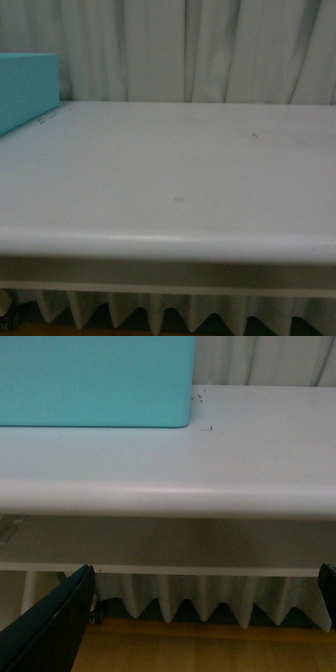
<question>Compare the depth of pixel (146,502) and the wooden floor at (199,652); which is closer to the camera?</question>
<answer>pixel (146,502)</answer>
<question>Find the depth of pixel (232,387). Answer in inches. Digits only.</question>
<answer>21.9</answer>
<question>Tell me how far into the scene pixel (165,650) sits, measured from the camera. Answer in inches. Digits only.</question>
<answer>33.0</answer>
